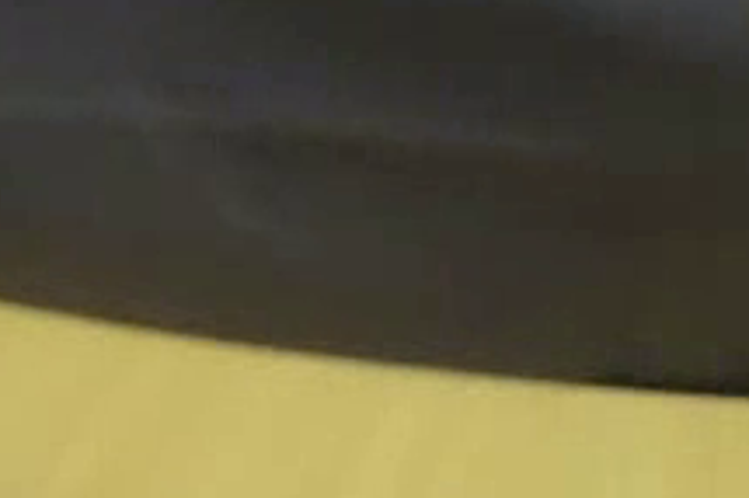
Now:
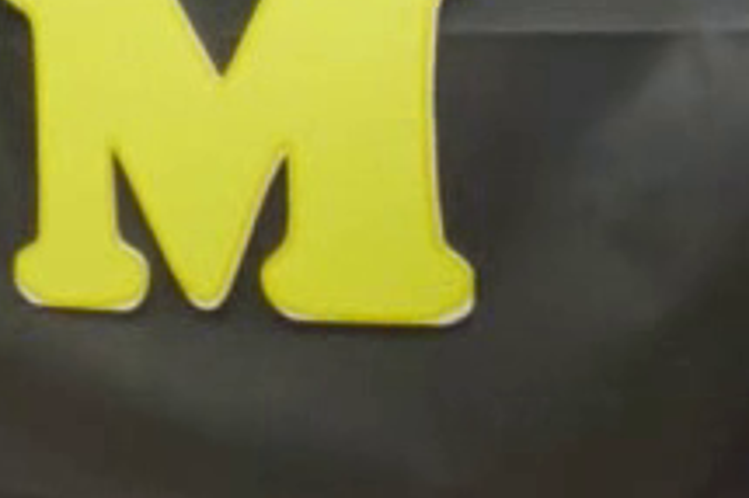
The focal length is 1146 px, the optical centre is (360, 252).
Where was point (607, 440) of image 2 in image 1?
out of view
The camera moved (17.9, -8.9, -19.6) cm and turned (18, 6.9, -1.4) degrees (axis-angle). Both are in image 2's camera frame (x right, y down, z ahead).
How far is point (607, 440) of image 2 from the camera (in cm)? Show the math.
Same point in image 1: out of view, so can't triangulate
Depth ≈ 76.8 cm
